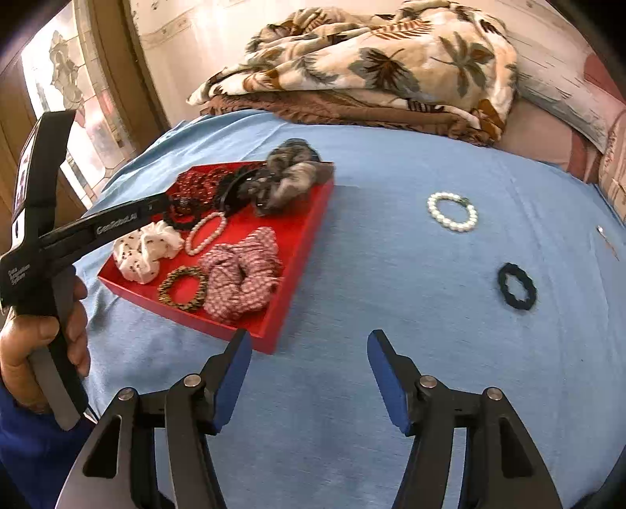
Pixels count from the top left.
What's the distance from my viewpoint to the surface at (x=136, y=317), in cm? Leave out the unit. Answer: 20.8
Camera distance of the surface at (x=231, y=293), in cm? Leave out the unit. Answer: 17.9
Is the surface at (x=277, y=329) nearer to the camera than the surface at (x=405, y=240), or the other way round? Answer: surface at (x=277, y=329)
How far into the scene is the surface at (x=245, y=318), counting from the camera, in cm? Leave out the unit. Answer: 19.3
